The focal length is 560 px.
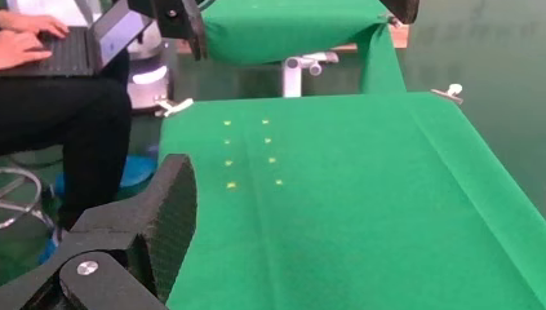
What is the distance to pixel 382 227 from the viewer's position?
793 millimetres

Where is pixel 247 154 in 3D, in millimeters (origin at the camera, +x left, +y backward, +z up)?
(41, -958, 2)

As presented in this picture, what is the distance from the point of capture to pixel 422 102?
1.069 meters

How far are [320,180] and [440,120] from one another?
28.4 cm

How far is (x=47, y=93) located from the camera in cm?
123.4

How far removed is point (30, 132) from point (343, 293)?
0.836 metres

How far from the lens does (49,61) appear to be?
132.7cm

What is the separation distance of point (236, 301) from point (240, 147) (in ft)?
1.096

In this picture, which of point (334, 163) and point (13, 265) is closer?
point (334, 163)

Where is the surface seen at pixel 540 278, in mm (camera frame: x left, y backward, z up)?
(-347, -700, -161)

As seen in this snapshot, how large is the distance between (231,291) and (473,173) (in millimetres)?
434

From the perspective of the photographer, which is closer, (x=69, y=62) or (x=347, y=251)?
(x=347, y=251)

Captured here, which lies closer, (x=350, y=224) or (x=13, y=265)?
(x=350, y=224)

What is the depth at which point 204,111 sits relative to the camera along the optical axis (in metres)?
1.078

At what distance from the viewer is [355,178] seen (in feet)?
2.908

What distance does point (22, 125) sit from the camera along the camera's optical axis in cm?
123.0

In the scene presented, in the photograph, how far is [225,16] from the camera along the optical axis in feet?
4.757

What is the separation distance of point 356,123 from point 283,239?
326 mm

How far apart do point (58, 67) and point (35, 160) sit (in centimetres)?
78.4

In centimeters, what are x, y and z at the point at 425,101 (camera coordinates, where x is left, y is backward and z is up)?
(-29.7, -106.9, 10.4)

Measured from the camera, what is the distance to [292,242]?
77.8 cm
